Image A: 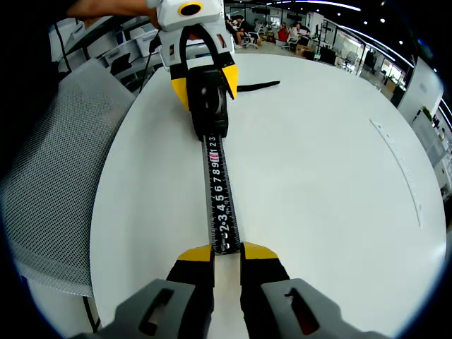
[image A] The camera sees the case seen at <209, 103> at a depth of 151 mm.
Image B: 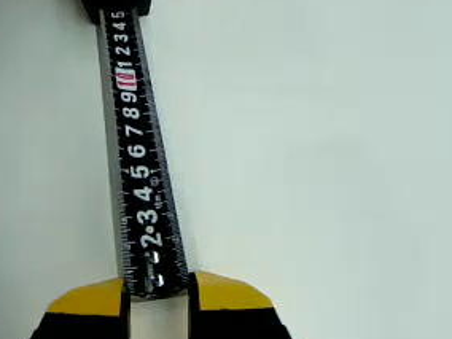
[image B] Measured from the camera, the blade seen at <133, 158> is 138 mm away.
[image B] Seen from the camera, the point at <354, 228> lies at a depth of 150 mm.
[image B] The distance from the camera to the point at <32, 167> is 140 mm.
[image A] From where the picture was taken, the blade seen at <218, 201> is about 138 mm away.
